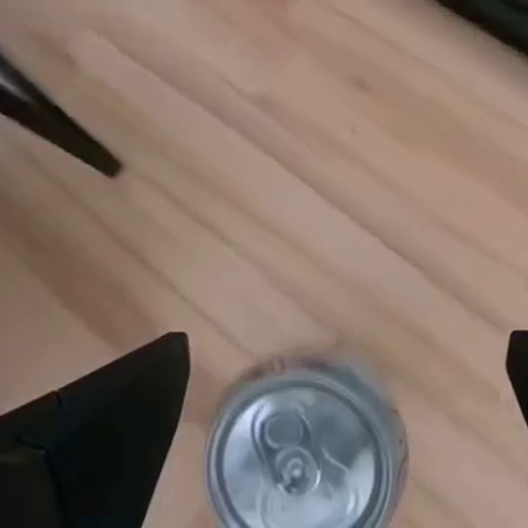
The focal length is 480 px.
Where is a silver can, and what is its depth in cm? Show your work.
Position in the image: (304, 449)
Opposite edges: (209, 443), (404, 443)
Size in the image = 404 - 209 = 195 px
Actual size ≈ 10.1 cm
Depth = focal length · actual size / size in the image = 480 · 10.1 / 195 = 24.9 cm
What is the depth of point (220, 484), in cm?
24.5
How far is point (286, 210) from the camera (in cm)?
27.3
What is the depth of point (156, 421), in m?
0.088
